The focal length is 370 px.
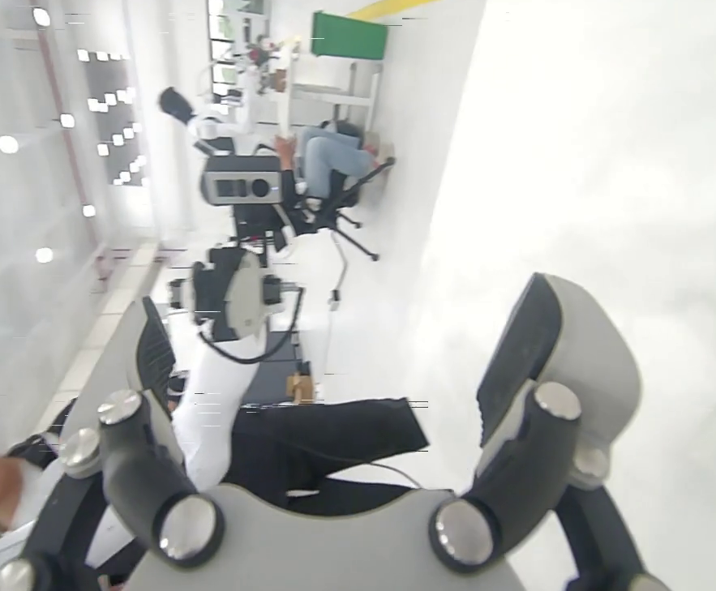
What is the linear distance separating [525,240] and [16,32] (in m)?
6.64

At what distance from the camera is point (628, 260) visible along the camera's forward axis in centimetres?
23.9

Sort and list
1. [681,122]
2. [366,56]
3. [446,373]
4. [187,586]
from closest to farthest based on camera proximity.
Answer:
[187,586] → [681,122] → [446,373] → [366,56]

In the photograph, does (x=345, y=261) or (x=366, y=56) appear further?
(x=345, y=261)

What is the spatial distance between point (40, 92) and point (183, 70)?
1.98 m

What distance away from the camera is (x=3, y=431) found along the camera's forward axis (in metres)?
3.97

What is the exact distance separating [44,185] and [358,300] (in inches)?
188.32

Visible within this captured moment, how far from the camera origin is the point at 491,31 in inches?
13.92

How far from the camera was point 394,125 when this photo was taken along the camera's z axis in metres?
2.16

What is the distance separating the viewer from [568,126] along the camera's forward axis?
27.6 centimetres

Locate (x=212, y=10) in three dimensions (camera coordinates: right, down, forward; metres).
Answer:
(-2.252, -4.410, 5.133)

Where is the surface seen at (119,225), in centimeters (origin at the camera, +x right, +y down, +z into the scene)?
(-420.4, -123.6, 593.2)

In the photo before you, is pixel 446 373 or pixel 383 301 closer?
pixel 446 373

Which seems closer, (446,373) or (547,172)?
(547,172)

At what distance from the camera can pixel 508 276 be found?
1.115ft

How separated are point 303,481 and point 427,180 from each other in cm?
148.4

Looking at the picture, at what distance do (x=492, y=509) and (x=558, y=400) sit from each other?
25 mm

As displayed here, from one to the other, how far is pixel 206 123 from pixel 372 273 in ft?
5.23

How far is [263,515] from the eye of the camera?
0.207 ft

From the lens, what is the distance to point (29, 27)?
14.031ft

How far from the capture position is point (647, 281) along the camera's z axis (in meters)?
0.23

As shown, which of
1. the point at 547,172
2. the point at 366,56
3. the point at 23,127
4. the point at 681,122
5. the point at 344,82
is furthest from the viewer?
the point at 23,127

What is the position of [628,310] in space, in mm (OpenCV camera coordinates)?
(167, 8, 241)
